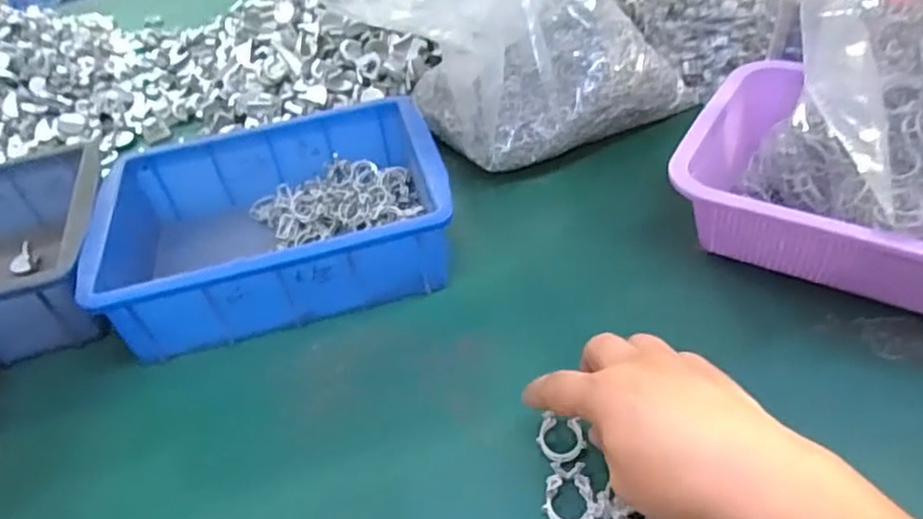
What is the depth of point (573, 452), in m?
0.36
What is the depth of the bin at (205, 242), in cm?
49.1
